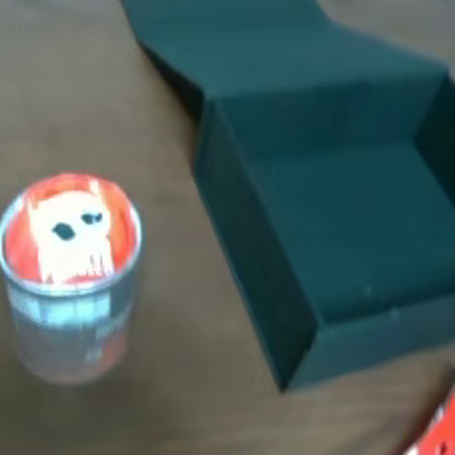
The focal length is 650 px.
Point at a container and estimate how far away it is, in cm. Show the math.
Pixel: (71, 237)
Endpoints: (7, 278), (135, 278)
Span in the image = 135 - 7 = 128 px
True span ~ 6.0 cm
Distance = focal length * true span / span in the image = 650 * 6.0 / 128 = 30.5 cm
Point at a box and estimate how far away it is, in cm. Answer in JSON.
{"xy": [399, 247], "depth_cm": 47.9}
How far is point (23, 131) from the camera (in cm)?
48.5
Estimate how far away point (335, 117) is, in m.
0.493
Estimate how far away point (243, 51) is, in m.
0.535
